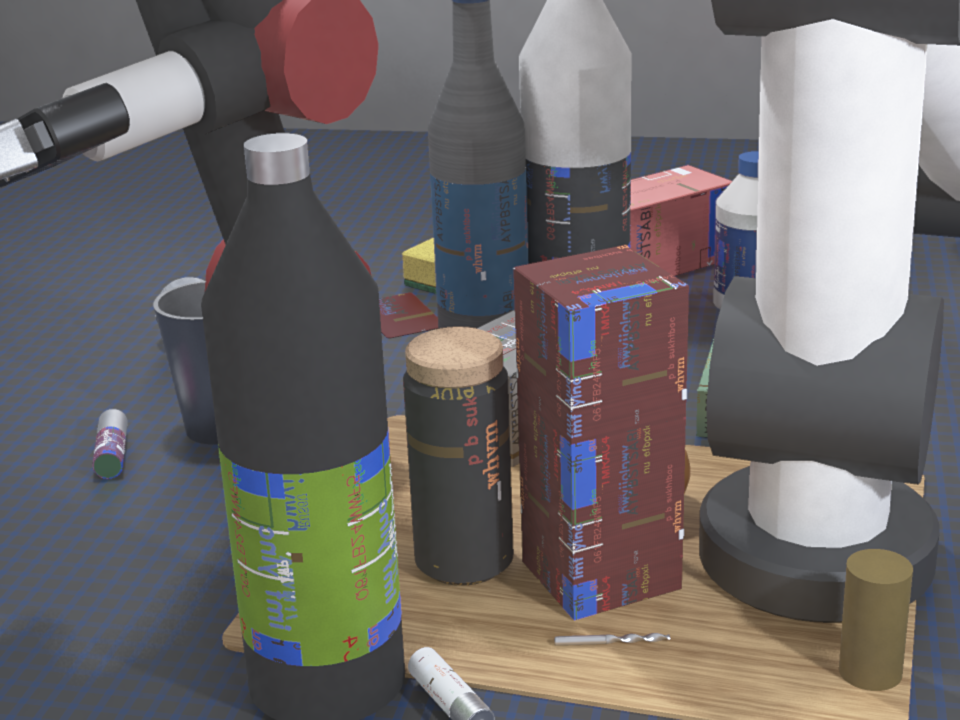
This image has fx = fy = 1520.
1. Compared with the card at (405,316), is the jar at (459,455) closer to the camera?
yes
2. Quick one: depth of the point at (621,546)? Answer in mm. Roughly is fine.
890 mm
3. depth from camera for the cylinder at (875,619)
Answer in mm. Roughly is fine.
809 mm
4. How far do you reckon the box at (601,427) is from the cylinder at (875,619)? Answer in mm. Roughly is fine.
179 mm
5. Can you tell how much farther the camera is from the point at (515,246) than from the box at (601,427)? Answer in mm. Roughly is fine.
356 mm
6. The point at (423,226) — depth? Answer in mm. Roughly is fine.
1532 mm
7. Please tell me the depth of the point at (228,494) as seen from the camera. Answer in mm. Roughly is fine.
782 mm
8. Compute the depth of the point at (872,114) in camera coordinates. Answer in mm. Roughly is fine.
769 mm
